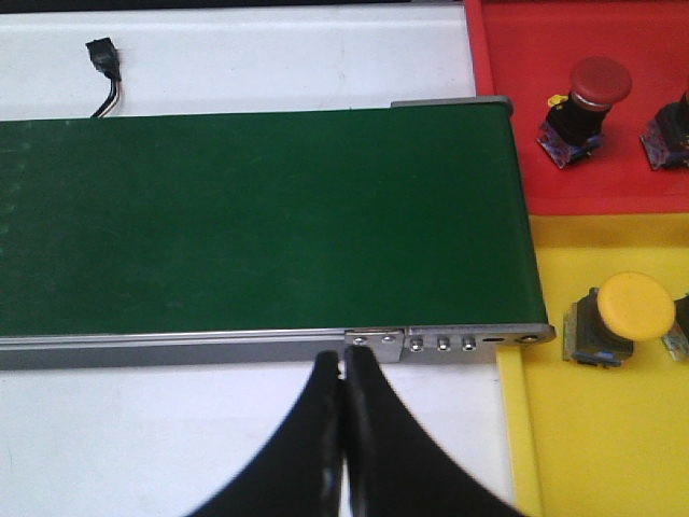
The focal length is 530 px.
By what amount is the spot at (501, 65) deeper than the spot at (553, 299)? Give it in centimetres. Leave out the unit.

8.9

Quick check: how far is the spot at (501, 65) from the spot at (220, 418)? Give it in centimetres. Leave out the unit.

35.4

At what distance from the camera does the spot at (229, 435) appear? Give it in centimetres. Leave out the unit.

33.3

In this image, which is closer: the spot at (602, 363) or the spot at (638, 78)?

spot at (602, 363)

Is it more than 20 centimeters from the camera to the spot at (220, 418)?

Yes.

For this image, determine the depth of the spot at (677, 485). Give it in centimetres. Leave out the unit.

31.0

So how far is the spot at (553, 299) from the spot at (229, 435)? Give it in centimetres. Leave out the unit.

23.0

